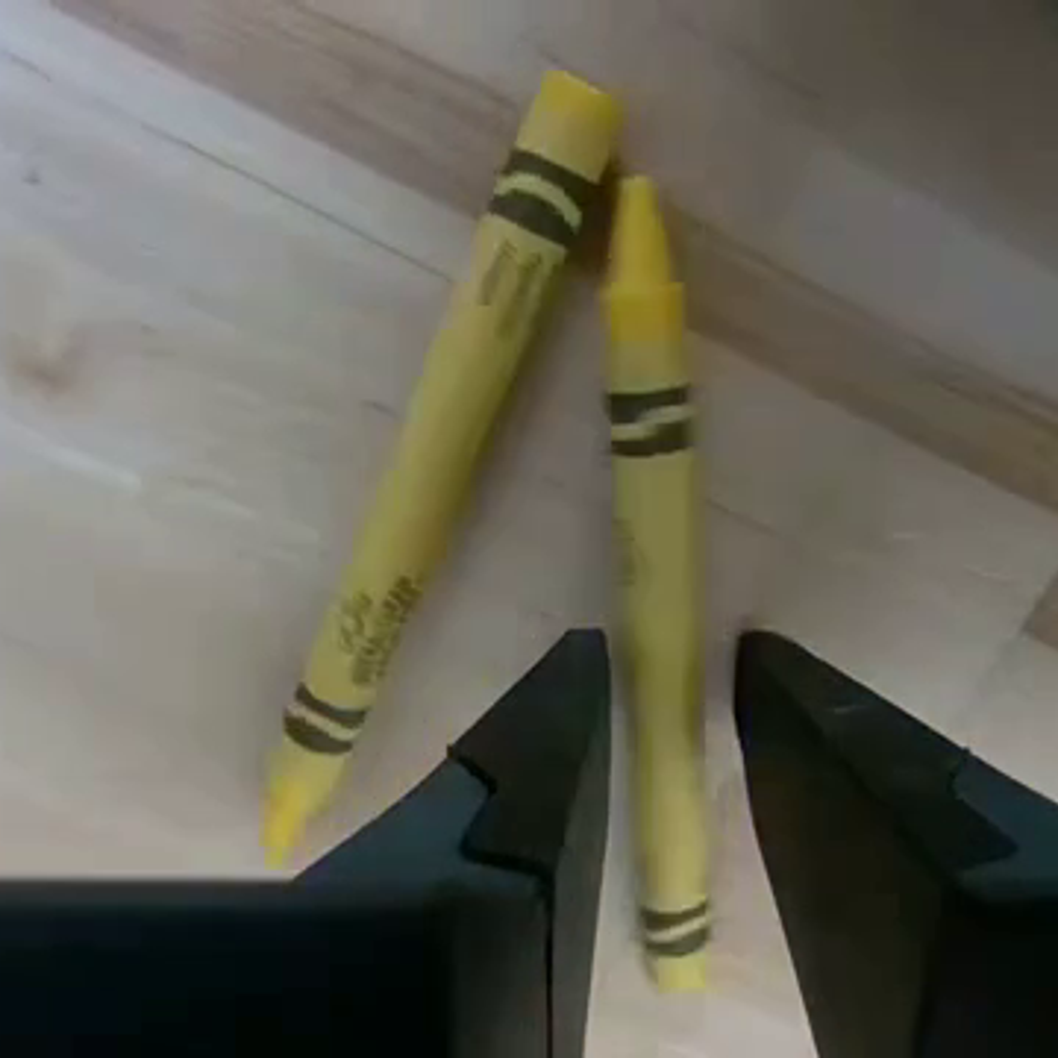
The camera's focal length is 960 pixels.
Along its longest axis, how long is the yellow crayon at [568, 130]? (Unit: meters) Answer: 0.096 m
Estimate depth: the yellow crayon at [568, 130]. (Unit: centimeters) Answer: 9.1 cm
